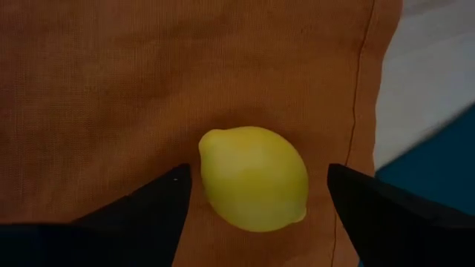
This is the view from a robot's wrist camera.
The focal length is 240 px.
> How wide does the hand have to open to take the lemon, in inches? Just the number.
1.7
